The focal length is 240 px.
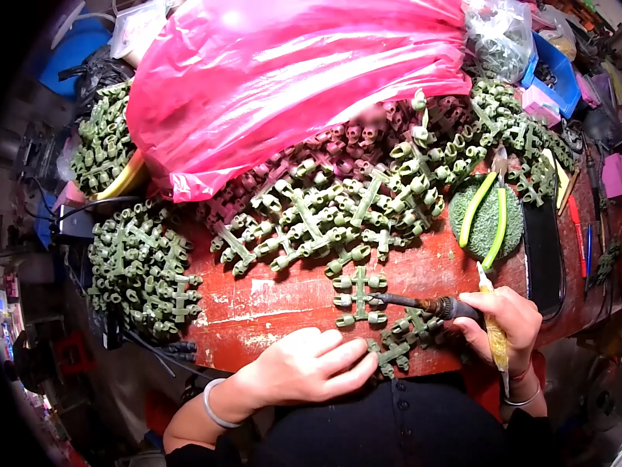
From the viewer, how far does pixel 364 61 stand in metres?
0.173

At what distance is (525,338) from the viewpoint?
0.439 ft

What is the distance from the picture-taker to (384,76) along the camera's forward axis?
19.2 centimetres

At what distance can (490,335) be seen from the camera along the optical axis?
16.7 cm

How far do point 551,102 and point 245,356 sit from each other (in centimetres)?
62.5

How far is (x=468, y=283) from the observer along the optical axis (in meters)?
0.234

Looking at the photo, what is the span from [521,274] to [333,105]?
1.028ft

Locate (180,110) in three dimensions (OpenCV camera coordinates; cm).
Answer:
(-13.2, -12.0, 18.8)

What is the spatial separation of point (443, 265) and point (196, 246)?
0.305 metres

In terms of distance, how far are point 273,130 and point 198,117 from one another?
0.083 metres

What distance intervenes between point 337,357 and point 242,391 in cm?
12.4

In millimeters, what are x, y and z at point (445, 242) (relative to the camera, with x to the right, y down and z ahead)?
(154, 9, 244)

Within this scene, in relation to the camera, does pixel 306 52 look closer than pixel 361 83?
Yes

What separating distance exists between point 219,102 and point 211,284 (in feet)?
0.688

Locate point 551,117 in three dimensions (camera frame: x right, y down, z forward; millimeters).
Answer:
(383, -206, 204)

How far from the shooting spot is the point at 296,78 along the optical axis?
0.185 metres

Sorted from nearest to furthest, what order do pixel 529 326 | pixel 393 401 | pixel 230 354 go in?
pixel 529 326
pixel 393 401
pixel 230 354

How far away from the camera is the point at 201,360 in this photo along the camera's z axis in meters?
0.274

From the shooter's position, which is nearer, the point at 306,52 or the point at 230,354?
the point at 306,52

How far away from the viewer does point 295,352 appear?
0.215m

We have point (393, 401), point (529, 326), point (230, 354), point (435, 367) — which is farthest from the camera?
point (230, 354)

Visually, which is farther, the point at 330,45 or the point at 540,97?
the point at 540,97

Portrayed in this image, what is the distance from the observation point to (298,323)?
259mm
